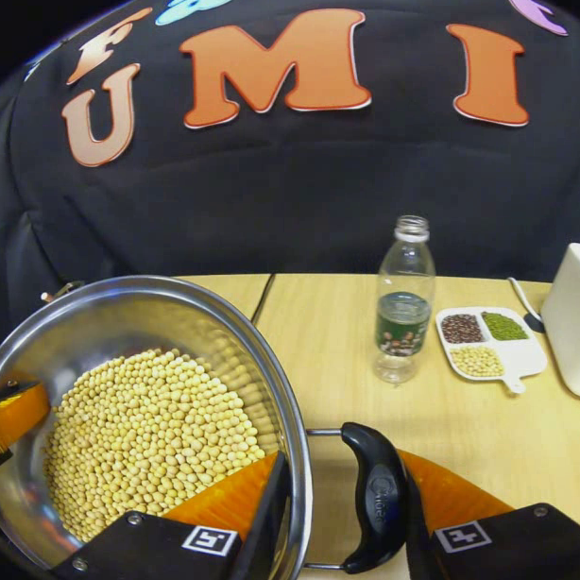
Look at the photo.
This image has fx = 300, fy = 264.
breadth of the bottle - 5.5cm
depth of the bottle - 26.3cm
